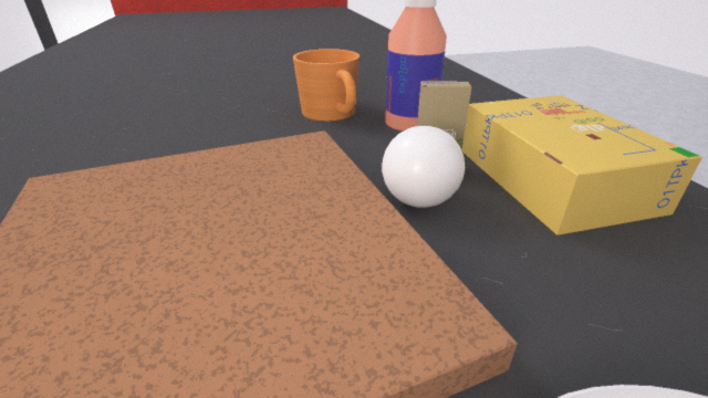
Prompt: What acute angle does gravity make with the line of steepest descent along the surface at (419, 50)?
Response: About 0 deg

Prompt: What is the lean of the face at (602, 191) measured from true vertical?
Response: About 0 deg

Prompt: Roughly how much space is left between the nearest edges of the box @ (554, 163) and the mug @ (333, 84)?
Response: About 11.1 cm

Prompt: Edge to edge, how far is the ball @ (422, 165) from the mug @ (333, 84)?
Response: About 11.7 cm

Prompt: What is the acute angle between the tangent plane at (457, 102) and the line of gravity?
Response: About 0 deg

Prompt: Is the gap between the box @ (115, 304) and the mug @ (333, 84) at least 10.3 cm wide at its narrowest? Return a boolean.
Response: False

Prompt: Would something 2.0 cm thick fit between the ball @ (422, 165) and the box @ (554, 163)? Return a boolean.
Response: True

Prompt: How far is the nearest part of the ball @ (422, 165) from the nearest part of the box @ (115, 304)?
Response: About 0.8 cm

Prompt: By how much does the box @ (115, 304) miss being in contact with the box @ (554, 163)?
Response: About 9.6 cm

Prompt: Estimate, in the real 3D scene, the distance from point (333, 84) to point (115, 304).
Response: About 29.5 cm

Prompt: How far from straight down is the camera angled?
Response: About 58 deg

